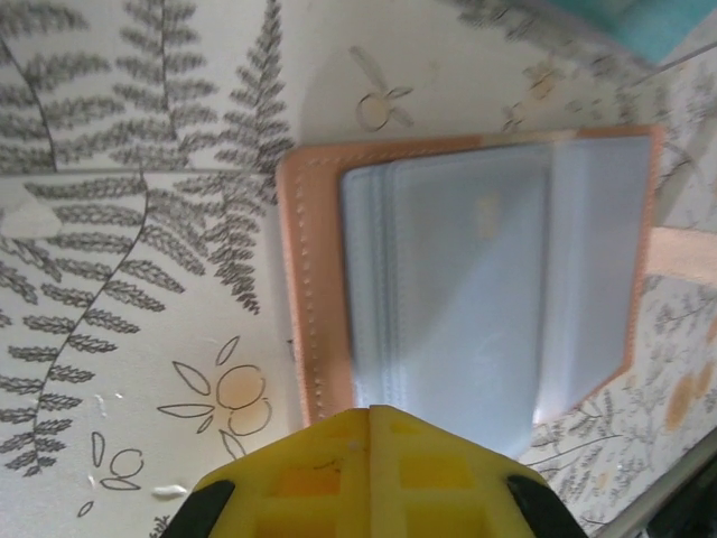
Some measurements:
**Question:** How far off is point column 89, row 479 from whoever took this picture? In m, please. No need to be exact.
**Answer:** 0.08

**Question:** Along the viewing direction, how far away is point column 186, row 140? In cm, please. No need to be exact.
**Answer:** 8

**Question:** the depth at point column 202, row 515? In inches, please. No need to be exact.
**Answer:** 2

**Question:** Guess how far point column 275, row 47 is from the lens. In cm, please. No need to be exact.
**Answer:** 8

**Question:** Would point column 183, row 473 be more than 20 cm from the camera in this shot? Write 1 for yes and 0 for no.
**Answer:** 0

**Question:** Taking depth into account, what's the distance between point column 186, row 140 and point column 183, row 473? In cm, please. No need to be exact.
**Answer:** 7

